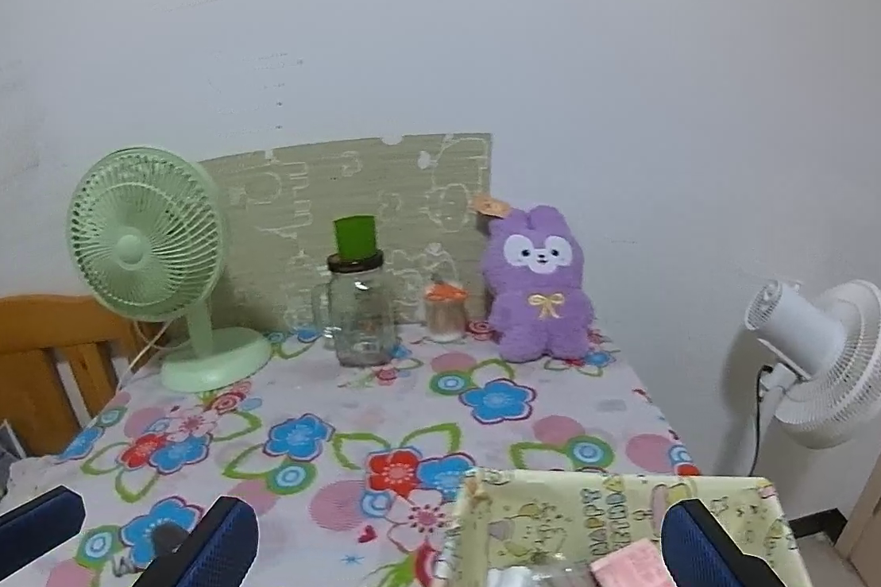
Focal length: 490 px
<question>Which one is deeper in the image, the yellow cartoon-print fabric bin or the pink soft pack?</question>
<answer>The yellow cartoon-print fabric bin.</answer>
<question>I'd like the distance from the camera to the purple plush bunny. Round it. Spell it out.</question>
<answer>Twenty-four inches.</answer>
<question>Is the purple plush bunny's width under 2.2 inches?</question>
<answer>No.</answer>
<question>So how far away from us is the white fan in this picture? Round it. Spell it out.</question>
<answer>Twenty-three inches.</answer>
<question>Can you estimate how far the yellow cartoon-print fabric bin located at x=508, y=515 is from the pink soft pack located at x=636, y=581? Round it. Spell it out.</question>
<answer>Four inches.</answer>
